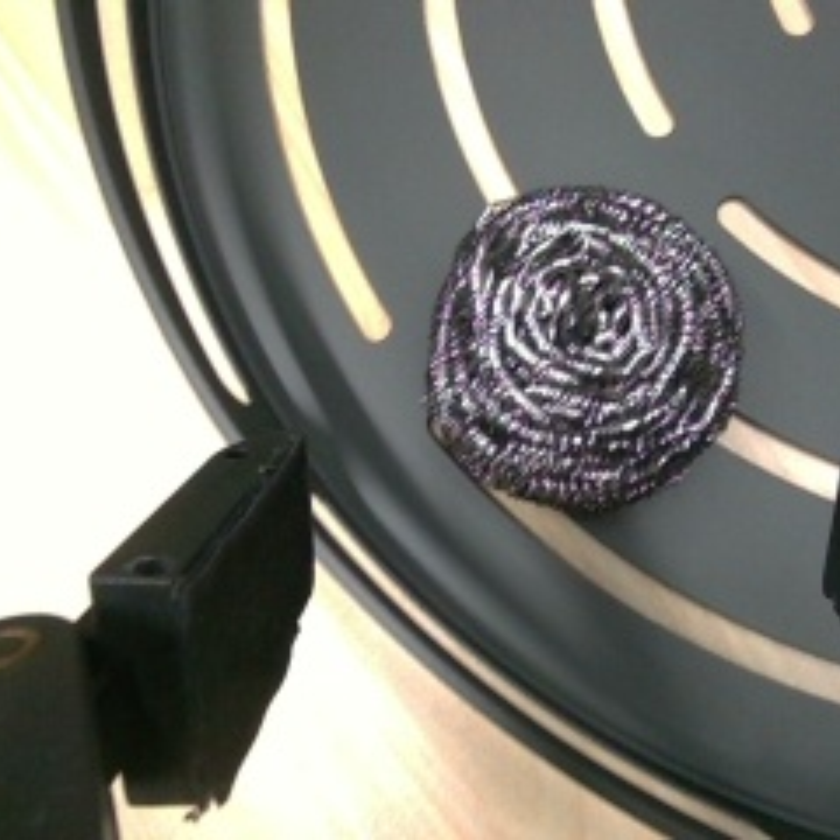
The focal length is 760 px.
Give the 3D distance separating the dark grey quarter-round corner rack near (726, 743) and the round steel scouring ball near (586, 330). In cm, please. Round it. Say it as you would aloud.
ten centimetres
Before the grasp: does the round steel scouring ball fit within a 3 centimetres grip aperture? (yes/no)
no
